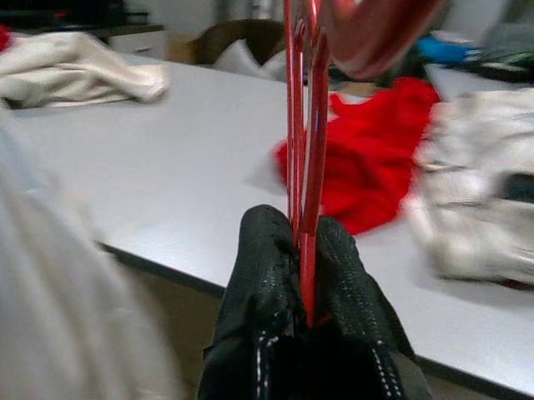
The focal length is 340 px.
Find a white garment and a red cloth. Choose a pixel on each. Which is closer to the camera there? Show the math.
White garment: at (63, 68), depth ≈ 58.4 cm
Red cloth: at (373, 139), depth ≈ 46.0 cm
Depths: 46.0 < 58.4
Closer: red cloth
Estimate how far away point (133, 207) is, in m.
0.347
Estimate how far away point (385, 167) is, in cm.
41.0
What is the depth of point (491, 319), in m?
0.262
